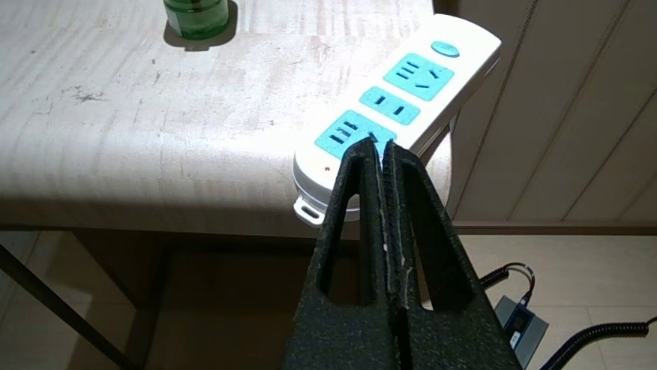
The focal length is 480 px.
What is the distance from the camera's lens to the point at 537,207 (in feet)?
3.42

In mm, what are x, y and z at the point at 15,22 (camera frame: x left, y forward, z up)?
(238, 370, 124)

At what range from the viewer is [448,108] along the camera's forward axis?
0.28 metres

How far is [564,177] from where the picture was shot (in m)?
0.95

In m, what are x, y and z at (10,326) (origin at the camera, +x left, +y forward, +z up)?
(0.634, 0.980, -0.281)

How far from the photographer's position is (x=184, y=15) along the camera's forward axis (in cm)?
34.4

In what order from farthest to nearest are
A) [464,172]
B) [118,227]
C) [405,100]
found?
[464,172] > [118,227] > [405,100]

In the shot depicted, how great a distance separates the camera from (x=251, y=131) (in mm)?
304

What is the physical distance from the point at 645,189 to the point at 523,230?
0.26 m

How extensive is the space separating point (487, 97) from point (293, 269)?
0.53 m

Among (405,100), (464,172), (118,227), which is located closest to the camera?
(405,100)

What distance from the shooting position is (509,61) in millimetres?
720

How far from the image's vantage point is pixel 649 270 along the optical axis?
3.439 feet

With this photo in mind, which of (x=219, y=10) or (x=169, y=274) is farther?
(x=169, y=274)

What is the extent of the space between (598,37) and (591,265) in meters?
0.57

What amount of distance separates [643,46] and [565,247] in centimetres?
52.6

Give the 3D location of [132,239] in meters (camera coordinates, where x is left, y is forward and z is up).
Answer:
(0.371, 0.930, -0.103)

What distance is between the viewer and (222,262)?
1.05 meters

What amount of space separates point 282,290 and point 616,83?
715 mm

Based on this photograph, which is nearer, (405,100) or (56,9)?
(405,100)

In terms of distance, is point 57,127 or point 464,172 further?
point 464,172

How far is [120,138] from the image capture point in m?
0.30

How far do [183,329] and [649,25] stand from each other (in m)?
0.94
